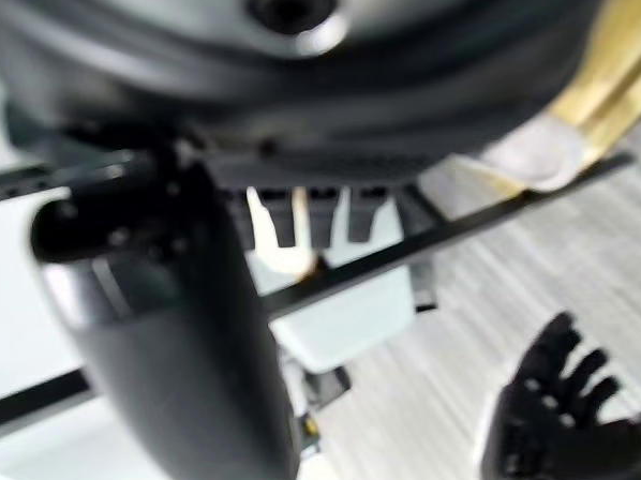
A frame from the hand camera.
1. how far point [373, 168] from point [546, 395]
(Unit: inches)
Approximately 10.1 in
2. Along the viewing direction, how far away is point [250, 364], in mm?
Approximately 65 mm
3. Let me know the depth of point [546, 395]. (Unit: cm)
Approximately 23.0 cm
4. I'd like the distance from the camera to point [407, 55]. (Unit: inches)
Approximately 1.8 in
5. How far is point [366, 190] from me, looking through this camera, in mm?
Approximately 106 mm
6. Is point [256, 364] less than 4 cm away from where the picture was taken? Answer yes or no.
No
